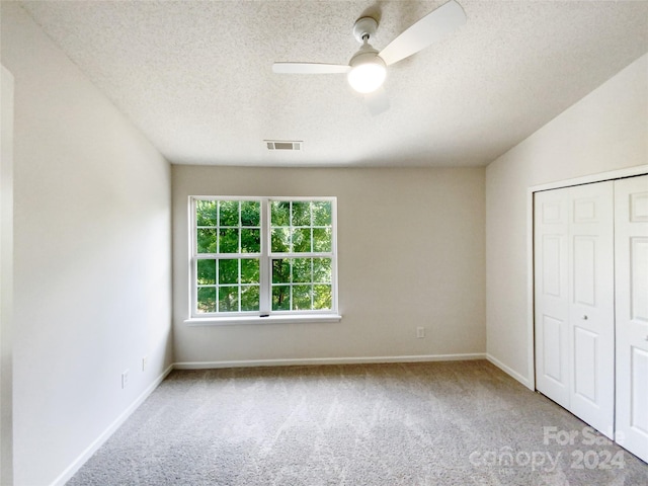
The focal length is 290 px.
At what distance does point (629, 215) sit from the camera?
1939 millimetres

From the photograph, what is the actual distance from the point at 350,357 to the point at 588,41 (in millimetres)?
3292

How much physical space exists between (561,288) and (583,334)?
1.28 feet

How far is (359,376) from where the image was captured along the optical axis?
3.01 meters

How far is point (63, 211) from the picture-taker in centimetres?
170

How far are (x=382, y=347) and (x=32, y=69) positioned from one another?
359 centimetres

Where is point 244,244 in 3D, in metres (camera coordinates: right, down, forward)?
(-0.94, 0.02, 3.36)

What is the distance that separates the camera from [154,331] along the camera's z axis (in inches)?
109

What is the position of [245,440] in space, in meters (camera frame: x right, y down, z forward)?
(-0.56, 1.42, 2.05)

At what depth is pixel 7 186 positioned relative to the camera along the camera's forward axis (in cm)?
99

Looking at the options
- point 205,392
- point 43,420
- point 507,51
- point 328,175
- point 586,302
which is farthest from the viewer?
point 328,175

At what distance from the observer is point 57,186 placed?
5.43ft

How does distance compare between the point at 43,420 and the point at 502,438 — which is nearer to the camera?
the point at 43,420

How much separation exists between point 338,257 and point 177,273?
1.82 meters

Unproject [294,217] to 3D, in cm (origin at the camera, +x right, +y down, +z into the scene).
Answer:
(-36, -31, 342)

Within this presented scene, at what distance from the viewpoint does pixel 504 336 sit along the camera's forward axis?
10.2ft

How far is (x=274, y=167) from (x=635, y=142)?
299cm

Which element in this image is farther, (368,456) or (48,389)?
(368,456)

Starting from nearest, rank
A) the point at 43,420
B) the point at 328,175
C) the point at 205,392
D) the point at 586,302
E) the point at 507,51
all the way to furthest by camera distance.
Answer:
the point at 43,420 < the point at 507,51 < the point at 586,302 < the point at 205,392 < the point at 328,175

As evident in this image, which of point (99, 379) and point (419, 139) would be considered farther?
point (419, 139)

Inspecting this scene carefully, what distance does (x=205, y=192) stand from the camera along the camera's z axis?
3.22 metres

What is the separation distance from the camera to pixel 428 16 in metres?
1.20

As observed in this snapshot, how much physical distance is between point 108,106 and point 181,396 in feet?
8.18
